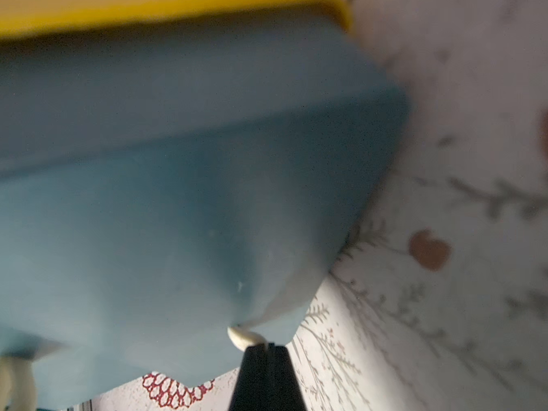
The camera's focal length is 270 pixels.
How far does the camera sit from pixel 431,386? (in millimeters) Close to 65 mm.
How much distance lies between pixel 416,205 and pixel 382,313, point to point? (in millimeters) It's about 36 mm.
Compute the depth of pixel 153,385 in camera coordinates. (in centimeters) I'd estimate 54.7 cm.
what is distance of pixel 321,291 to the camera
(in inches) Its depth is about 4.7 in.
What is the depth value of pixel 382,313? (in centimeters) Roughly 7.6 cm.
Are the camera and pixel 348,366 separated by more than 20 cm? no
